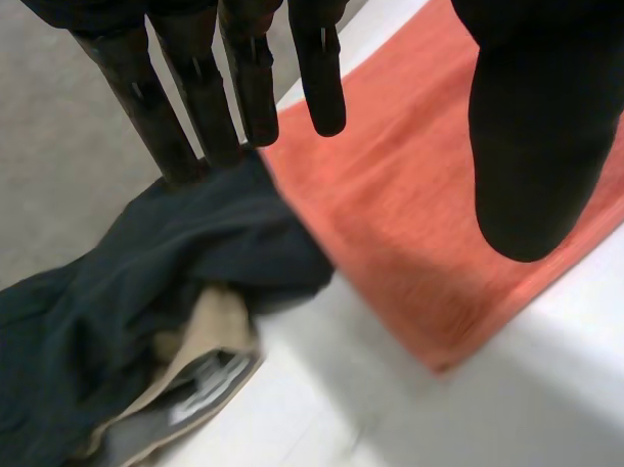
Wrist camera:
point (58,92) distance from viewpoint	580 mm
front-most of point (463,387), point (119,276)	Point (463,387)
estimated depth of point (231,355)	299 mm
estimated depth of point (577,412)	145 mm
point (577,412)–point (119,276) distance	265 mm
point (143,415) distance from viewpoint	290 mm
point (101,370) z-depth	300 mm
